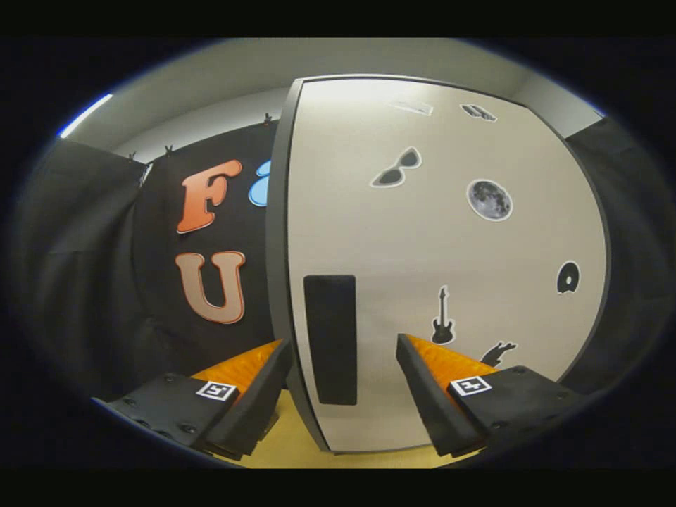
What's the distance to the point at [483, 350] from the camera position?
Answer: Approx. 15.1 centimeters.
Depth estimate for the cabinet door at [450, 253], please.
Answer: Approx. 15.5 centimeters.
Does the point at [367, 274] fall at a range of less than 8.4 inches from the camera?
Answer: Yep.
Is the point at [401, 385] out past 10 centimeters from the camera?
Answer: Yep.
